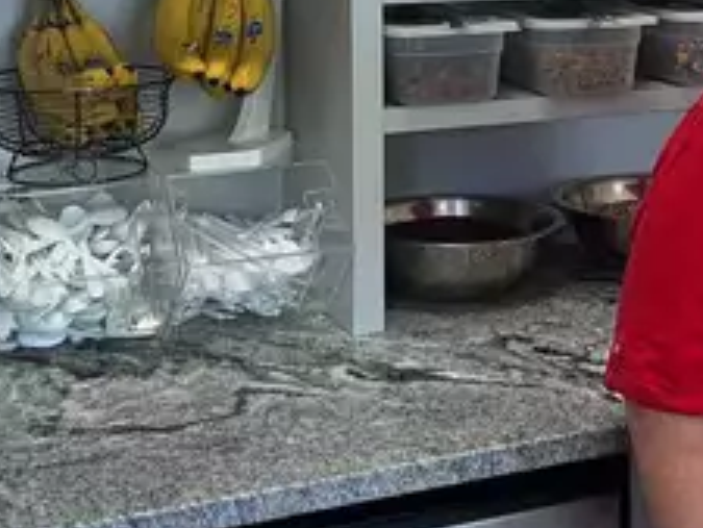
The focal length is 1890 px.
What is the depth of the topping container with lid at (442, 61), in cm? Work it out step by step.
Edge pixels: (384, 35), (517, 27)
Actual size ≈ 16.3 cm
Apparent size = √((517 − 384)² + (35 − 27)²) = 133 px
Distance = focal length × actual size / apparent size = 1890 × 16.3 / 133 = 231.6 cm
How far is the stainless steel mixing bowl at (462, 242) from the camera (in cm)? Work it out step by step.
Edge pixels: (384, 225), (561, 225)
Actual size ≈ 22.7 cm
Apparent size = 561 − 384 = 177 px
Distance = focal length × actual size / apparent size = 1890 × 22.7 / 177 = 242.4 cm
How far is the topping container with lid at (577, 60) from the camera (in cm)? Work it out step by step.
Edge pixels: (503, 58), (640, 53)
Actual size ≈ 17.5 cm
Apparent size = √((640 − 503)² + (58 − 53)²) = 137 px
Distance = focal length × actual size / apparent size = 1890 × 17.5 / 137 = 241.4 cm
